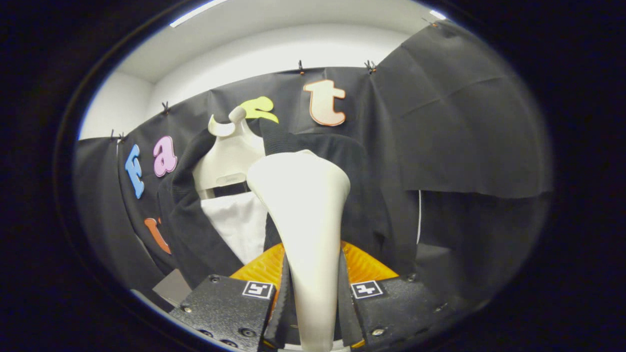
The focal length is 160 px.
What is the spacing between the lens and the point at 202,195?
187mm

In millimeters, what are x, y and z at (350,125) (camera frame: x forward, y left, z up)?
(683, -167, 259)

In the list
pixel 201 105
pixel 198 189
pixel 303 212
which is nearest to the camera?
pixel 303 212

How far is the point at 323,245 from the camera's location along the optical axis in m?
0.106

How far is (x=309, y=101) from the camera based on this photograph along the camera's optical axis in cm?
65.3

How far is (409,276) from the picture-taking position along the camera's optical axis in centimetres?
6.2

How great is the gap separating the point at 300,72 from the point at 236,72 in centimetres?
34.2

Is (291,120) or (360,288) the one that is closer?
(360,288)

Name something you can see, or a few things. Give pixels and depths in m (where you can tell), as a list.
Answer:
- garment steamer (305, 214): 0.114 m
- white shirt (237, 219)
- dark jacket (352, 195)
- pale hanger (230, 154)

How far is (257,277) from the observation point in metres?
0.078

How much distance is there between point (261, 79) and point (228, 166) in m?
0.678

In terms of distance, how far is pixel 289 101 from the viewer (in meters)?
0.642

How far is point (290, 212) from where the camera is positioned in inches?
4.57

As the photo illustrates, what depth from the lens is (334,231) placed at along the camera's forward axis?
0.115 m

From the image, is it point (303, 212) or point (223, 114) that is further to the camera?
point (223, 114)

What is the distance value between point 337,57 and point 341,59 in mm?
27

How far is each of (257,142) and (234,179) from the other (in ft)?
0.207

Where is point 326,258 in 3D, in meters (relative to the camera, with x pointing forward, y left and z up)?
(0.101, -0.009, -0.067)
